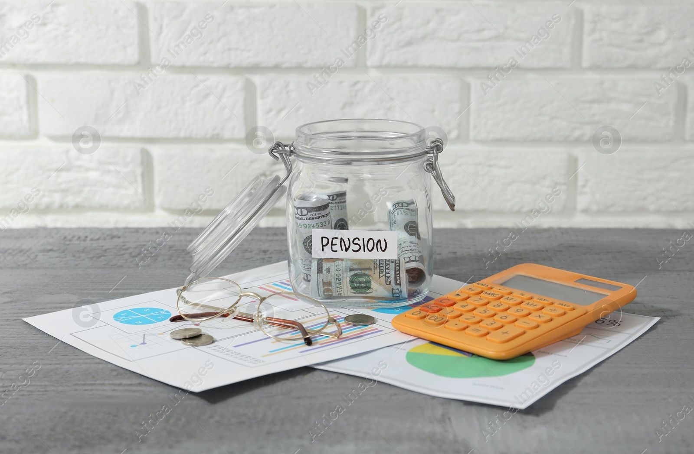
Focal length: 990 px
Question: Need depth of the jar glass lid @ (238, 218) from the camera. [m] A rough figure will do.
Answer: 0.80 m.

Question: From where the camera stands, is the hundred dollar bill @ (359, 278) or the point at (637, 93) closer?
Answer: The hundred dollar bill @ (359, 278).

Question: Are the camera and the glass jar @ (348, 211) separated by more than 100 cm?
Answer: No.

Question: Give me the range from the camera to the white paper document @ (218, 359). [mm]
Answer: 674 mm.

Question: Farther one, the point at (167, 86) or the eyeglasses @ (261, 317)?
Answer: The point at (167, 86).

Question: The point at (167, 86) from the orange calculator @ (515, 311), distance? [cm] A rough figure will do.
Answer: 51 cm.

